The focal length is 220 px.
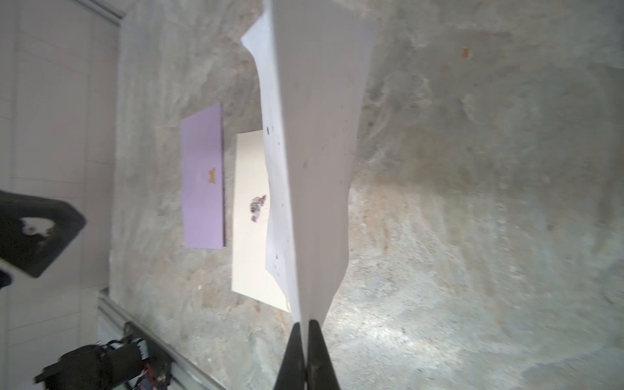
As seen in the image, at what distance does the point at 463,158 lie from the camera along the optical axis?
18.3 cm

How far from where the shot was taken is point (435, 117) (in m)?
0.20

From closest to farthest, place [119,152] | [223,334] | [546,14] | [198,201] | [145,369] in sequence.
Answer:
[546,14]
[223,334]
[198,201]
[145,369]
[119,152]

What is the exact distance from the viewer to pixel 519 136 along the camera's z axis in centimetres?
16.6

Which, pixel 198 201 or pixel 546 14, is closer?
pixel 546 14

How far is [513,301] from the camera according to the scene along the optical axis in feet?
0.54

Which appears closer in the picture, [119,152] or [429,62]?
[429,62]

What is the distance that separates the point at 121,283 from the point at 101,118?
0.44m

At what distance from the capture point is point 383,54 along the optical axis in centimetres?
21.9

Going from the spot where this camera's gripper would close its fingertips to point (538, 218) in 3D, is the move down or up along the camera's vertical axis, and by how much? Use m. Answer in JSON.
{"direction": "up", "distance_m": 0.045}

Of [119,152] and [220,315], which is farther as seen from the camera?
[119,152]

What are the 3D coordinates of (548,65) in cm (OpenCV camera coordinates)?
(17.8, -9.8, 15.8)

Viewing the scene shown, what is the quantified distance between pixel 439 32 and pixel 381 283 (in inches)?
8.75

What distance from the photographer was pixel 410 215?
204mm

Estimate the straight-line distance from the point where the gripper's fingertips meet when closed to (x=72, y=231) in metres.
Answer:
0.13

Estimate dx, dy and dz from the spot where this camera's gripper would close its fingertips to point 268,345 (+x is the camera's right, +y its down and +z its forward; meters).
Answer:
(-0.043, 0.119, 0.200)

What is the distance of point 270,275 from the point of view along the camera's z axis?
290 mm

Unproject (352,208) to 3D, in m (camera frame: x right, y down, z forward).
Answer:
(0.056, -0.001, 0.235)

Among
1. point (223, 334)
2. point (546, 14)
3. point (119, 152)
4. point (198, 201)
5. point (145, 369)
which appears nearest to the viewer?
point (546, 14)

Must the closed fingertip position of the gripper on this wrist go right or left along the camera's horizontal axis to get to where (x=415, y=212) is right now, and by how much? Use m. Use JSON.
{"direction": "right", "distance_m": 0.107}

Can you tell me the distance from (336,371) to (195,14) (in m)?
0.57

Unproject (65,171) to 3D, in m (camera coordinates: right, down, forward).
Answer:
(-0.622, -0.099, 0.578)

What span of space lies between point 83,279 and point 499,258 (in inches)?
35.55

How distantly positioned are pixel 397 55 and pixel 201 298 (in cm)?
42.1

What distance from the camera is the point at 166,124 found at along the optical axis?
450mm

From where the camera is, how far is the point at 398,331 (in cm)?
20.9

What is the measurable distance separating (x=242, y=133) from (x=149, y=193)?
1.004 feet
